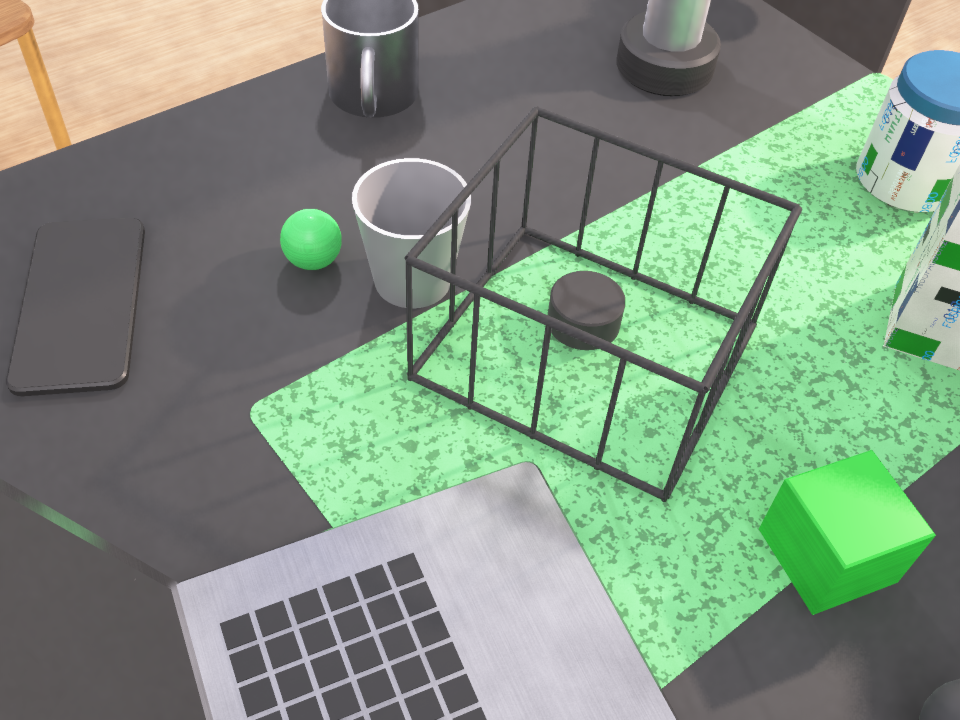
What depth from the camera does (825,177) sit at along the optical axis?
81.0 cm

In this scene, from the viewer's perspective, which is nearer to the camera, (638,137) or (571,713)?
(571,713)

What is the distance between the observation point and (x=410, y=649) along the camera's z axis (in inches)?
21.03

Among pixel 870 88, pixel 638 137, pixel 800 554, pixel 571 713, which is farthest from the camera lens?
pixel 870 88

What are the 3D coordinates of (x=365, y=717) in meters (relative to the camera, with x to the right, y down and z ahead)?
(-0.058, 0.181, 0.512)

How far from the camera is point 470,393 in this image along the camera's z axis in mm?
637

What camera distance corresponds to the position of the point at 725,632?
562 mm

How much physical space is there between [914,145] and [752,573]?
1.179ft

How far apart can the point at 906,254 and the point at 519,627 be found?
430mm

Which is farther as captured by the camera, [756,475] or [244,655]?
[756,475]

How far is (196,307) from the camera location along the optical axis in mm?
695

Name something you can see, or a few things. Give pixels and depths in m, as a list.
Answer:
- ball (310, 239): 0.690 m
- mug (371, 55): 0.773 m

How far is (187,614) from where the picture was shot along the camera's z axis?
1.778ft

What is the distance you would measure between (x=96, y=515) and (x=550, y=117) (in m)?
0.376

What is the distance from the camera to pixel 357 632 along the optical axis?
53.9 cm

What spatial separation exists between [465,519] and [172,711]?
0.192m

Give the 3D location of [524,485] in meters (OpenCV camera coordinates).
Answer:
(0.027, 0.075, 0.602)

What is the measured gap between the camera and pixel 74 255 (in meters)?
0.709
